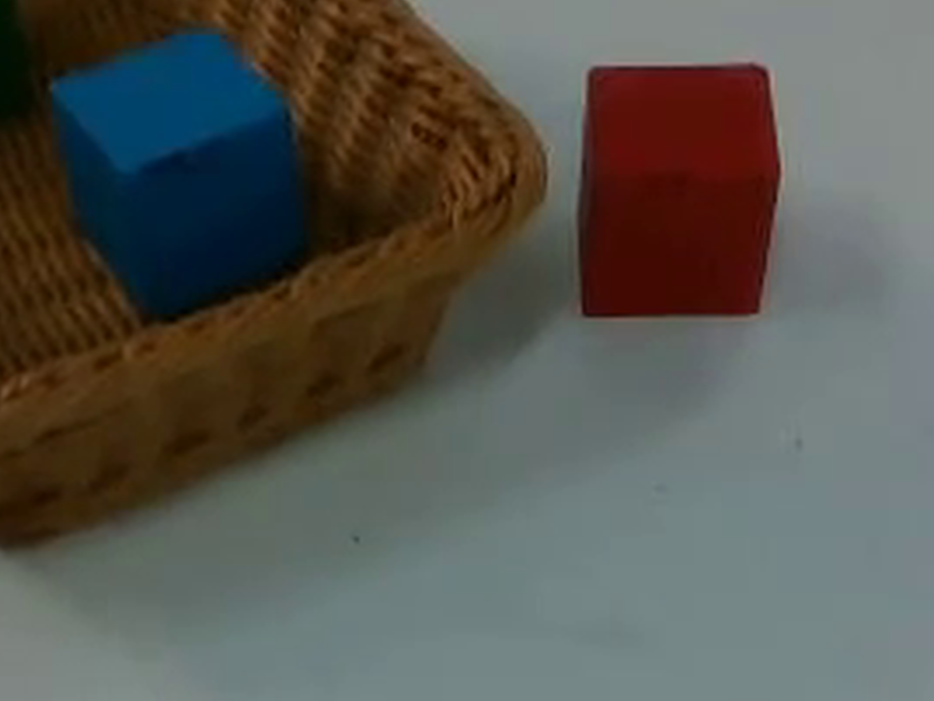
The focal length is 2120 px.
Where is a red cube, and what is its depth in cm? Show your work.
Location: (684, 183)
Edges: (679, 68), (679, 315)
Apparent size = 315 − 68 = 247 px
Actual size ≈ 6.6 cm
Depth = focal length × actual size / apparent size = 2120 × 6.6 / 247 = 56.6 cm
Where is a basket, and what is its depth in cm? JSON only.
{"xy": [175, 423], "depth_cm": 52.7}
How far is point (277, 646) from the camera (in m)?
0.518
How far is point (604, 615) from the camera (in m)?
0.519
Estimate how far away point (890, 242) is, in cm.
60.5
